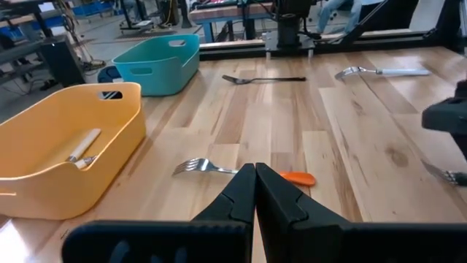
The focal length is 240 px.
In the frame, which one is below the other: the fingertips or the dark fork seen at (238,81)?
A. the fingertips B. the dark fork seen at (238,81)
A. the fingertips
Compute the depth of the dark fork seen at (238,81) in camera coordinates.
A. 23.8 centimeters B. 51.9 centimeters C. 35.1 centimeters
B. 51.9 centimeters
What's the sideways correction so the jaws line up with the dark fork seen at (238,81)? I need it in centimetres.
0.3 centimeters left.
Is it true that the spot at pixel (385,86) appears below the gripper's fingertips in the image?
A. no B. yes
A. no
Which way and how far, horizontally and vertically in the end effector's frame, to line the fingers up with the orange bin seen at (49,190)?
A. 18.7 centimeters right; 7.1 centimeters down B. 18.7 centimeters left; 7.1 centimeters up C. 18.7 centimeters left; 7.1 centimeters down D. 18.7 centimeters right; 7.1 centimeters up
C. 18.7 centimeters left; 7.1 centimeters down
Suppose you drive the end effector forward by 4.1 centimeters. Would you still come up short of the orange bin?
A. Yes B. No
A. Yes
